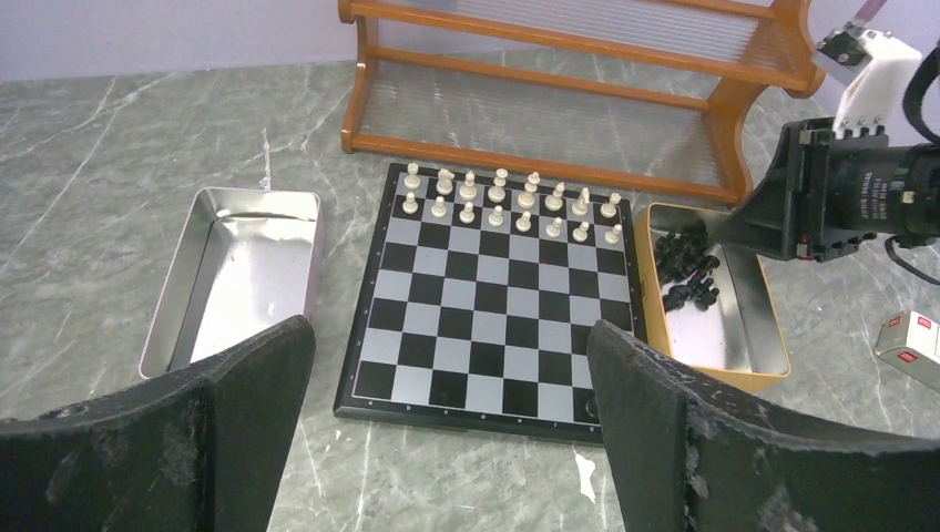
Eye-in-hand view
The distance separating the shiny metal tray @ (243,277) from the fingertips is 37.9 centimeters.
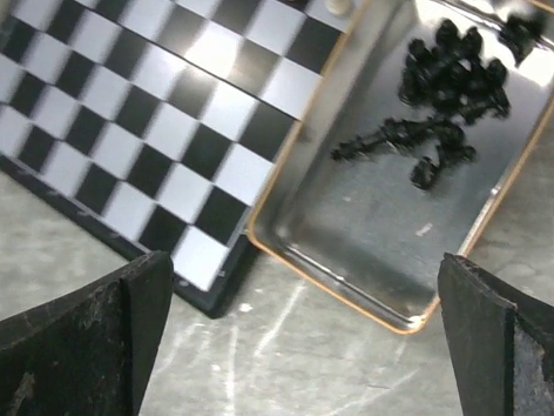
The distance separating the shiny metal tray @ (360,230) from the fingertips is 18.4 centimeters.
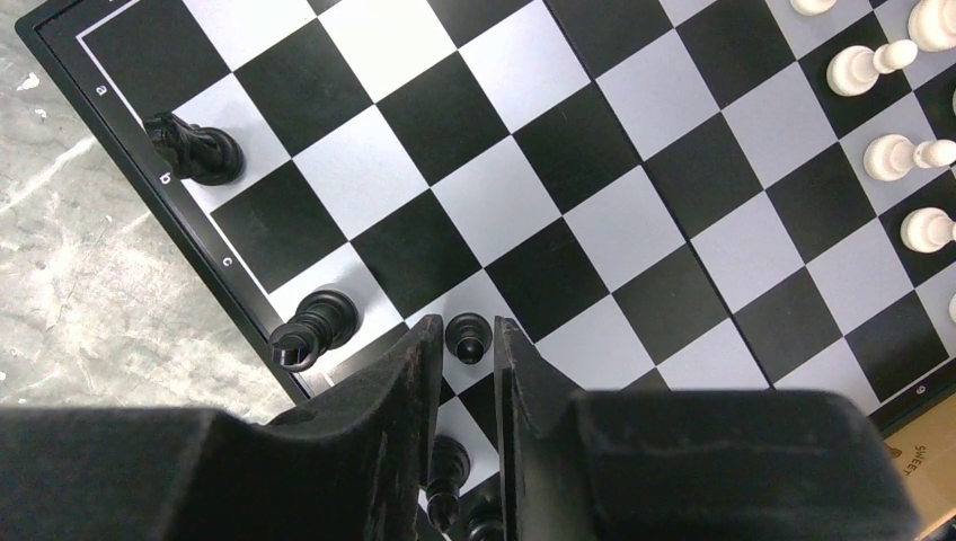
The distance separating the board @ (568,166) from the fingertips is 6.3 centimeters.
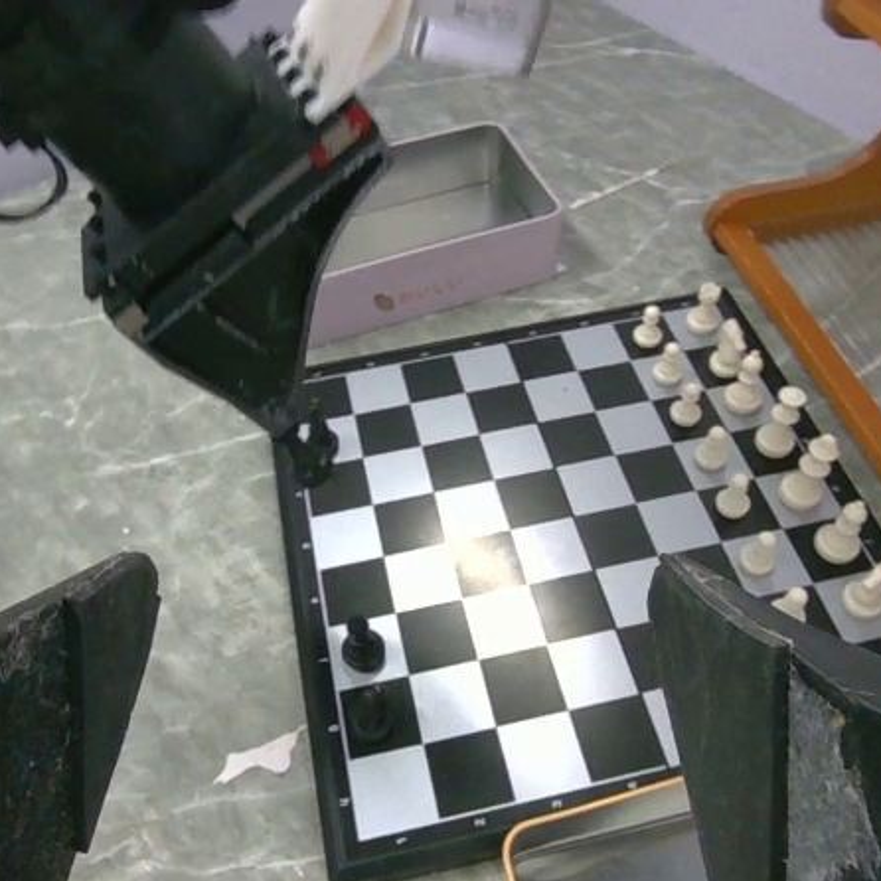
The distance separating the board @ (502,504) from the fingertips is 28.5 centimeters.
